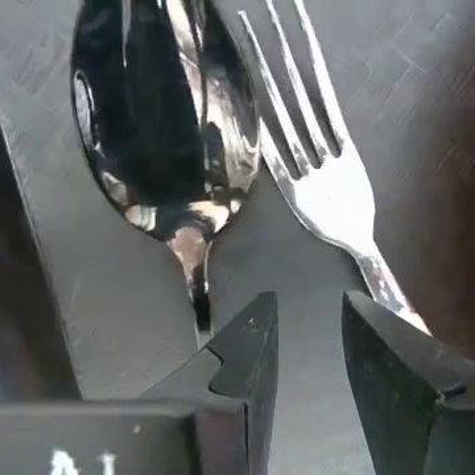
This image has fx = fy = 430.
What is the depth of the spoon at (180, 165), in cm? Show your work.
Physical size ≈ 4.2 cm
Edges: (90, 165), (259, 165)
Size in the image = 259 - 90 = 169 px
Distance = focal length * physical size / size in the image = 430 * 4.2 / 169 = 10.7 cm
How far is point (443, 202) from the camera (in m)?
0.131
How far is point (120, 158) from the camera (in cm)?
10.4
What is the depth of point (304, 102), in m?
0.118
